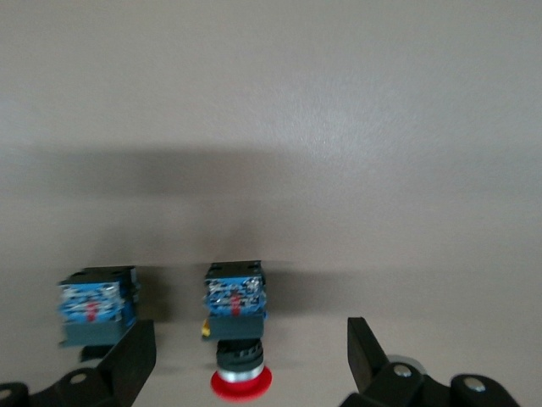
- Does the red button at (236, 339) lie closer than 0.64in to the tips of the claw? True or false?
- false
